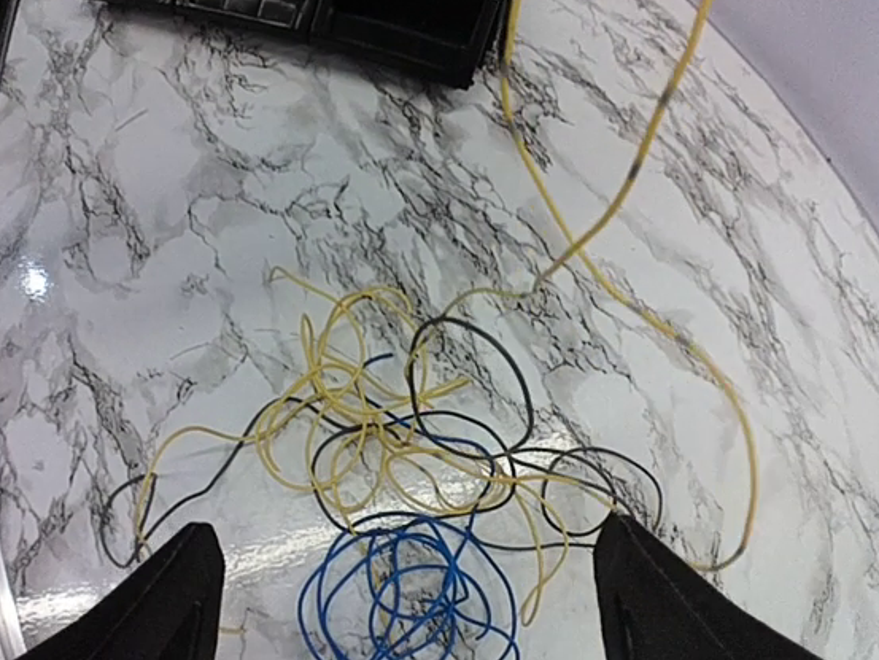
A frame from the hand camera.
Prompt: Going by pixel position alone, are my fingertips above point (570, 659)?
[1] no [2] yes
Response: 2

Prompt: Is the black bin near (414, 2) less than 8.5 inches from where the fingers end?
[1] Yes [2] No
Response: 2

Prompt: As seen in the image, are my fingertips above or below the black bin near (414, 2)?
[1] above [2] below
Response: 2

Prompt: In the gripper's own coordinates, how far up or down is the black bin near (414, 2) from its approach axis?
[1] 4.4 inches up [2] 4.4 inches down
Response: 1

